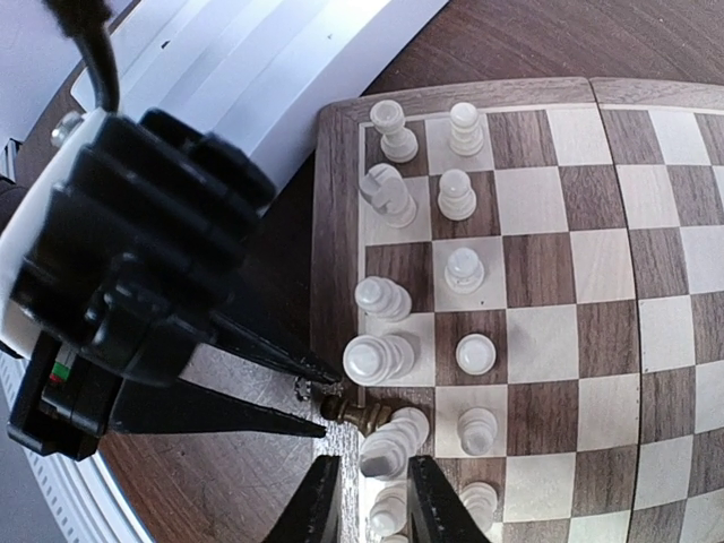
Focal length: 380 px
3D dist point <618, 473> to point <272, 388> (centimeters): 17.3
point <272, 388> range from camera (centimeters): 19.4
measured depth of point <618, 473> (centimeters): 12.0
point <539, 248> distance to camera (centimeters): 14.9
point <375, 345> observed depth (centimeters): 11.4
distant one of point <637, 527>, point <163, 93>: point <163, 93>
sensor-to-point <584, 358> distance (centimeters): 13.5
